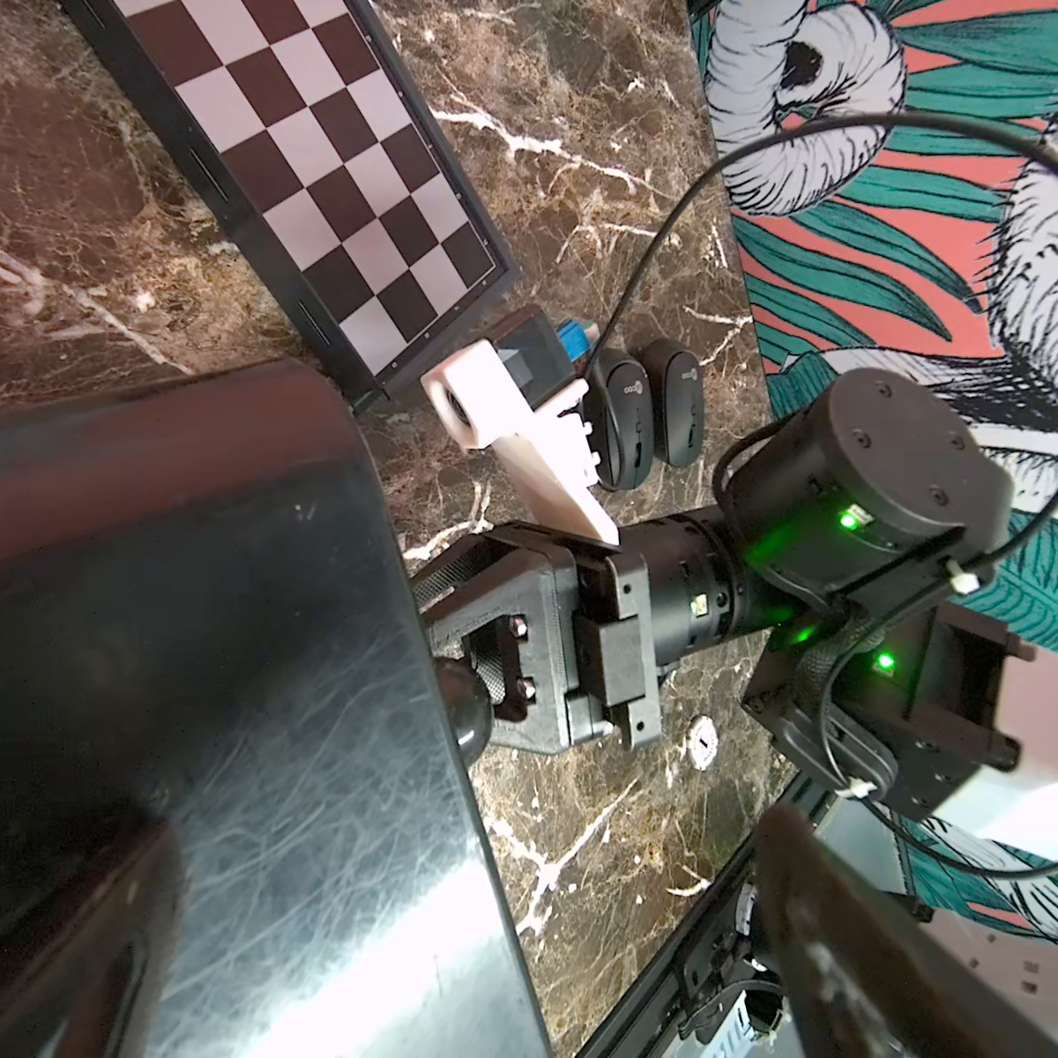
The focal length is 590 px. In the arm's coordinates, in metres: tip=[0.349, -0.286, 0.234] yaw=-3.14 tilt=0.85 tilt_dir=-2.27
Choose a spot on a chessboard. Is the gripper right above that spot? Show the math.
Chessboard: at (313, 164)
Going straight down, the gripper lands at: (374, 798)
Offset right in the image ~ 0.035 m, after correcting for the viewing angle (in raw pixels, the point is left of the landing spot)
Offset up in the image ~ 0.232 m
Image right, in the arm's axes = (cos(yaw), sin(yaw)) = (cos(-3.14), sin(-3.14)) = (-1.000, -0.002)
Image up, in the arm's axes = (-sin(yaw), cos(yaw)) = (0.002, -1.000)
Move = offset right * image right + offset up * image up = 0.035 * (-1.000, -0.002) + 0.232 * (0.002, -1.000) = (-0.035, -0.232) m
New position = tip + move = (0.349, -0.286) + (-0.035, -0.232) = (0.314, -0.518) m
Length of the move = sqrt((-0.035)**2 + (-0.232)**2) = 0.235 m
Lined up (within 0.02 m)? 0.235 >= 0.02, so no
